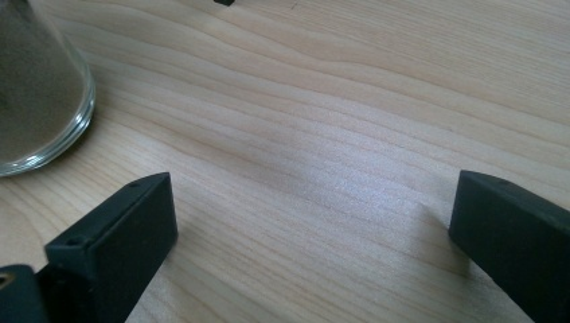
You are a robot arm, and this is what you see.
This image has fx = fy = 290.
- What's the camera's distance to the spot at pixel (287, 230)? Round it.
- 10 cm.
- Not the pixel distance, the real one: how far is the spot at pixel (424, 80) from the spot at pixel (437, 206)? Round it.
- 6 cm.
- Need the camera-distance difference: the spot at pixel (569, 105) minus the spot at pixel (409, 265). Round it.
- 3 cm.
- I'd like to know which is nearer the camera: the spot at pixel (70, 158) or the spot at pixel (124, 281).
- The spot at pixel (124, 281).
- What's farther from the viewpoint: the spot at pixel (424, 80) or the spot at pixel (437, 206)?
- The spot at pixel (424, 80).
